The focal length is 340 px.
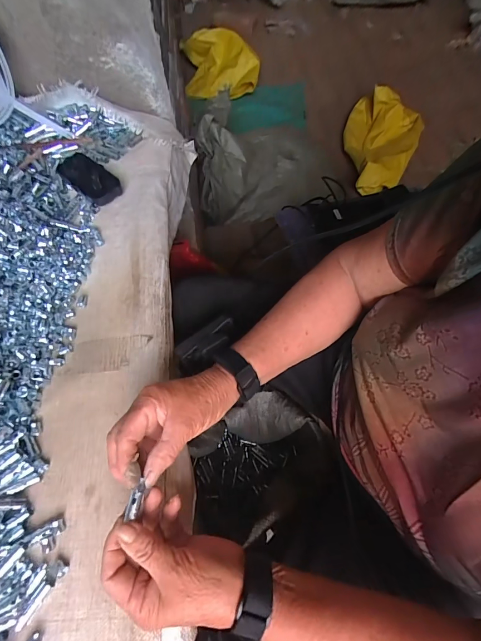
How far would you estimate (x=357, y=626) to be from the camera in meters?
0.262

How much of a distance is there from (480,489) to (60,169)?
0.631 metres

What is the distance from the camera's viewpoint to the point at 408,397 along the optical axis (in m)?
0.312

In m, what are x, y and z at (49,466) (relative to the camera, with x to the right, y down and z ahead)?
(-0.206, 0.157, 0.368)

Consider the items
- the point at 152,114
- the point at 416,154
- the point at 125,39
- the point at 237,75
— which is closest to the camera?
the point at 125,39

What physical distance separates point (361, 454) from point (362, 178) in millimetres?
1143

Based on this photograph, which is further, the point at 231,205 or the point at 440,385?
the point at 231,205

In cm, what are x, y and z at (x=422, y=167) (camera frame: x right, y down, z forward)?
(74.2, -62.6, 139.7)

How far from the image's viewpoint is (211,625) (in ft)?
0.842

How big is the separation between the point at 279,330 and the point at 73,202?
0.386m

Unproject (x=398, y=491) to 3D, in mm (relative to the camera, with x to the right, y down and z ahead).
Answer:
(146, 158, 317)

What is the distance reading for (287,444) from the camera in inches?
27.37

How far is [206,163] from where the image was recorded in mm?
1121

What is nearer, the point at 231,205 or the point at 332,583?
the point at 332,583

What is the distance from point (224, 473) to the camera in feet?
2.212

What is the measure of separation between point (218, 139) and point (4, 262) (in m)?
0.893

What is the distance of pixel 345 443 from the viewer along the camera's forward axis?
40.5 cm

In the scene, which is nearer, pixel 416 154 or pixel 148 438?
pixel 148 438

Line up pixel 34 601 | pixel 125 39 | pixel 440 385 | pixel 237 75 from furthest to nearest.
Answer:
pixel 237 75
pixel 125 39
pixel 34 601
pixel 440 385

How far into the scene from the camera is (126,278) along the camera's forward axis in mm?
460

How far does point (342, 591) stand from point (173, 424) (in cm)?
20.0

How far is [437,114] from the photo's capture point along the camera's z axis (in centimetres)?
144.5

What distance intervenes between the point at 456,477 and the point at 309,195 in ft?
3.810
